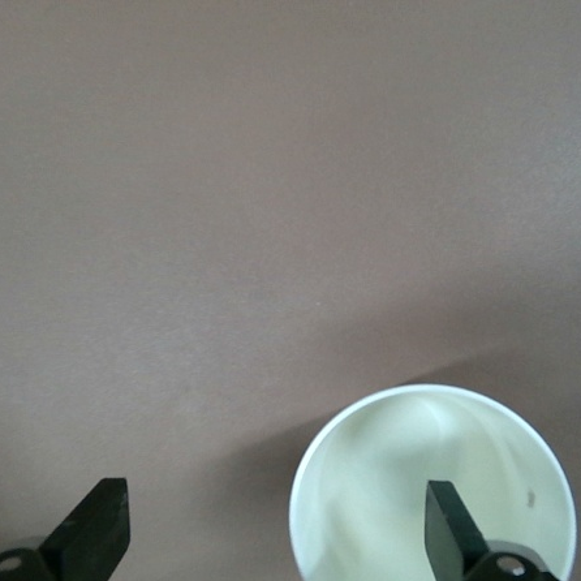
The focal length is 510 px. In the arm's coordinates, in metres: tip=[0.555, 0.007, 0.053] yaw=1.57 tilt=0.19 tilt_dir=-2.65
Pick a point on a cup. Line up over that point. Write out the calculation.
Cup: at (358, 494)
Spot straight below the gripper: (298, 469)
Error right in the image ~ 0.027 m
Error up in the image ~ -0.010 m
Image right, in the arm's axes = (cos(yaw), sin(yaw)) = (cos(1.57), sin(1.57)) = (0.001, 1.000)
Image up, in the arm's axes = (-sin(yaw), cos(yaw)) = (-1.000, 0.001)
Move = error right * image right + error up * image up = 0.027 * (0.001, 1.000) + (-0.010) * (-1.000, 0.001) = (0.010, 0.027) m
Goal = tip + move = (0.555, 0.007) + (0.010, 0.027) = (0.565, 0.034) m
Length of the move = sqrt(0.010**2 + 0.027**2) = 0.029 m
Lined up already (within 0.02 m)? 0.029 >= 0.02, so no
